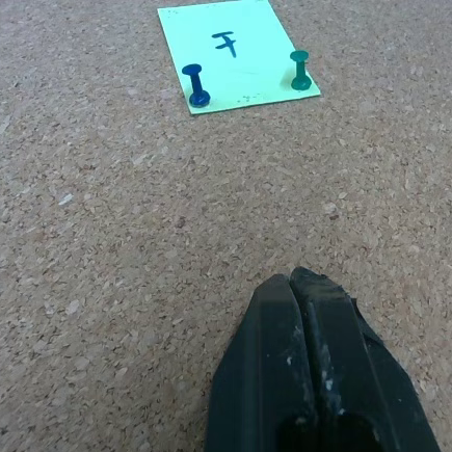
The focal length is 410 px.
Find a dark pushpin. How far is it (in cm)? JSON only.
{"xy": [200, 98], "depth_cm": 14.5}
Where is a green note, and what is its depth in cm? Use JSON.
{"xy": [241, 46], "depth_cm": 17.0}
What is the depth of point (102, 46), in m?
0.165
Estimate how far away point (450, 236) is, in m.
0.120
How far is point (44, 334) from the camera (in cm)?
9.7
